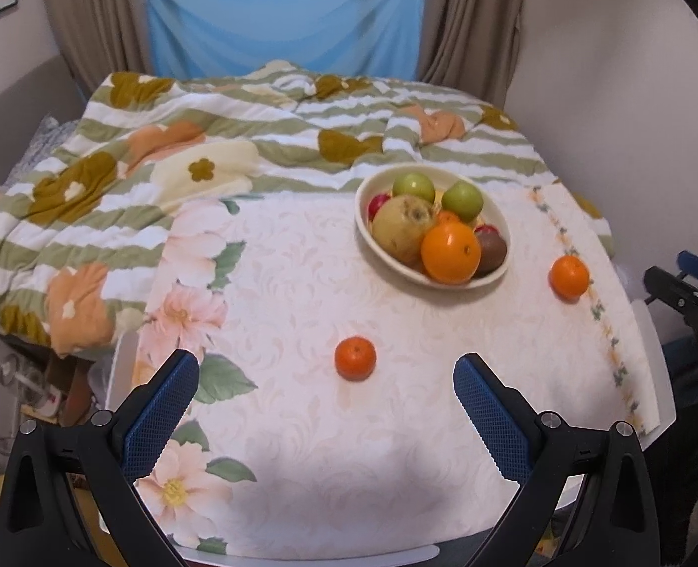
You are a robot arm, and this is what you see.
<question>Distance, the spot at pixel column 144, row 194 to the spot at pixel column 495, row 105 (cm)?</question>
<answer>I get 152.7 cm.</answer>
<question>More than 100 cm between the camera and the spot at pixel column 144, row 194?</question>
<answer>No.</answer>
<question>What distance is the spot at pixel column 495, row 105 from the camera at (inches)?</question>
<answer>About 47.6 in.</answer>
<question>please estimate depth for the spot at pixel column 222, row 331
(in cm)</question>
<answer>About 28.0 cm from the camera.</answer>
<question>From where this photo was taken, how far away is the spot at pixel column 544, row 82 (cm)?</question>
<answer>86.3 cm or so.</answer>
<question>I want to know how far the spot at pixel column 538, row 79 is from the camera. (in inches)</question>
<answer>Roughly 35.1 in.</answer>
